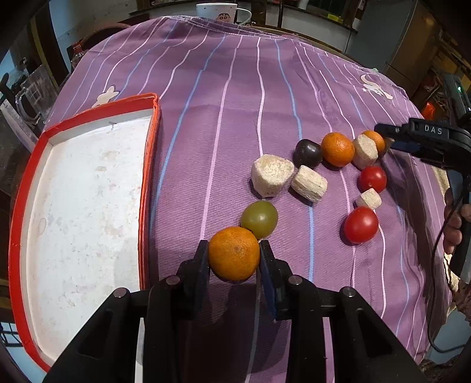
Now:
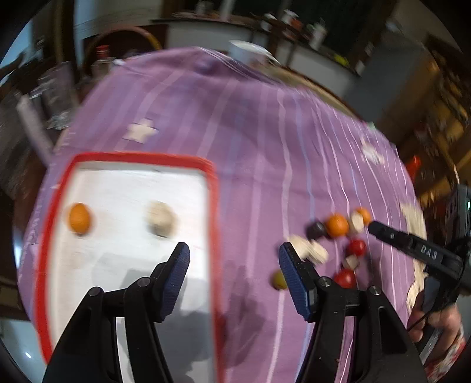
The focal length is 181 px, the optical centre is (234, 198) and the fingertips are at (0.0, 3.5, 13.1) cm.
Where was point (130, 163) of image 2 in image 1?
[88, 123]
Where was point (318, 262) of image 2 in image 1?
[313, 196]
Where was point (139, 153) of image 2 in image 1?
[93, 109]
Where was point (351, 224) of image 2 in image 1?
[360, 150]
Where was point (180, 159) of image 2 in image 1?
[130, 103]
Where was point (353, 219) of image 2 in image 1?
[361, 144]
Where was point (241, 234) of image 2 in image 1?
[197, 167]
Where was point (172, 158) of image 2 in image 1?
[122, 104]
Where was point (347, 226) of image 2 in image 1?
[353, 150]
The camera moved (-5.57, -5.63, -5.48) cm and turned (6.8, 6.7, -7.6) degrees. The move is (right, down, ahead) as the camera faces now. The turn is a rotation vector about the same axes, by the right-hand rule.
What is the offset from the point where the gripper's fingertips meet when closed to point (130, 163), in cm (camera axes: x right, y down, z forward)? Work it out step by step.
Same point in image 1: (88, 123)
Lens distortion: too large to triangulate
Depth by eye ≈ 20.5 cm
Right of the camera ≈ -13.5 cm
Down from the camera ≈ -4.5 cm
Offset = (right, down, depth) - fingertips = (-13.5, -4.5, 20.5) - (0.0, 3.5, 13.1) = (-13.5, -8.0, 7.4) cm
Between the fingers? no
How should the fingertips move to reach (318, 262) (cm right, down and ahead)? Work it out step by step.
Same point in image 1: (313, 196)
Lens distortion: too large to triangulate
Depth by eye ≈ 19.5 cm
Right of the camera ≈ 10.2 cm
Down from the camera ≈ 7.9 cm
Offset = (right, down, depth) - fingertips = (10.2, 7.9, 19.5) - (0.0, 3.5, 13.1) = (10.2, 4.4, 6.4) cm
Between the fingers? no
